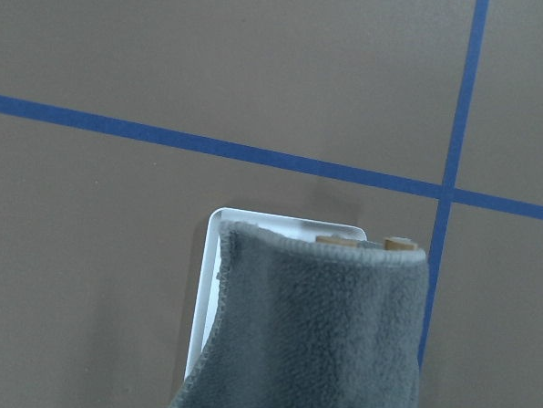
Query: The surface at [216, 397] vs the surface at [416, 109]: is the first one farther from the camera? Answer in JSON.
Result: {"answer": false}
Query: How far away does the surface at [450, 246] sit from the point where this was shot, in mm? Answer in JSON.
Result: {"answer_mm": 306}
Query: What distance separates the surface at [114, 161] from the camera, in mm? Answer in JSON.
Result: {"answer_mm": 257}
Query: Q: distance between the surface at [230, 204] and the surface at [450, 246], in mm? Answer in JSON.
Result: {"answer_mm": 163}
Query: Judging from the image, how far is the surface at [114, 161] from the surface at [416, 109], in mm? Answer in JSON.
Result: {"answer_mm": 204}
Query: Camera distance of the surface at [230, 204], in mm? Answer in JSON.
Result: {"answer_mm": 272}
